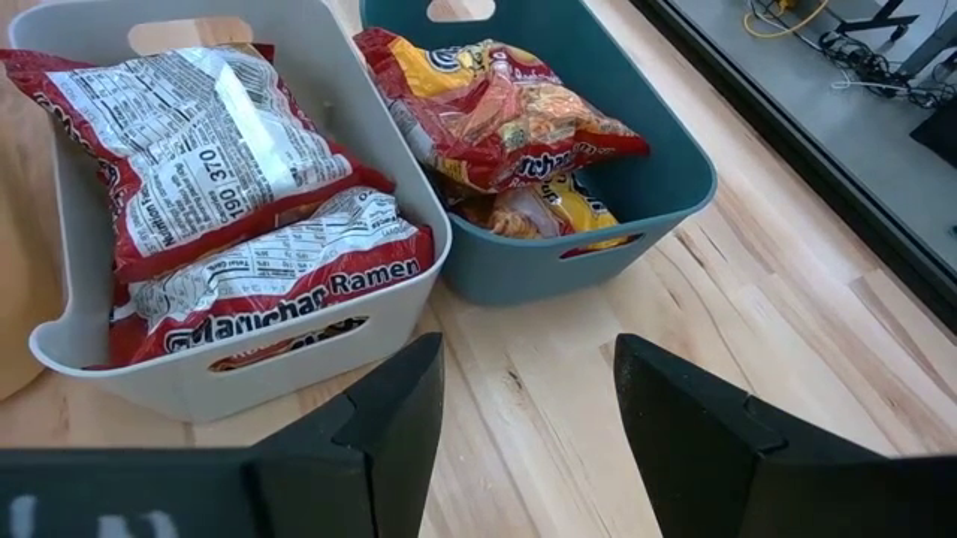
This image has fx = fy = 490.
> Is the packet at (211, 150) closer to the image's left edge than to its right edge?
[a] yes
[b] no
a
> For someone standing behind the camera and looking the same way, is the packet at (211, 150) to their right or left?
[a] left
[b] right
a
